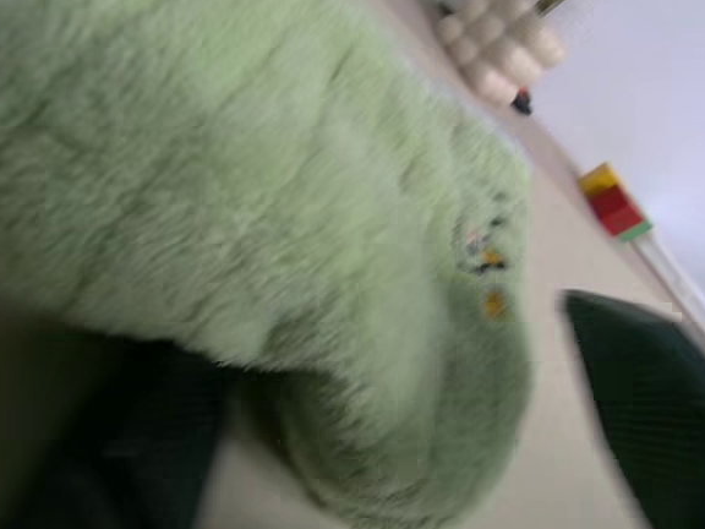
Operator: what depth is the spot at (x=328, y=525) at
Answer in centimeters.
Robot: The depth is 8.4 cm.
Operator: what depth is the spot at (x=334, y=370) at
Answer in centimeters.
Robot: The depth is 6.4 cm.
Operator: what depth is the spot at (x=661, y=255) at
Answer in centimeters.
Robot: The depth is 65.9 cm.
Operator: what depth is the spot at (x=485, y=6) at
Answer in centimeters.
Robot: The depth is 43.6 cm.
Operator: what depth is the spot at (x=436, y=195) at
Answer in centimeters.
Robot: The depth is 11.6 cm.
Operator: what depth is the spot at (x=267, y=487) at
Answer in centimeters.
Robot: The depth is 8.1 cm.
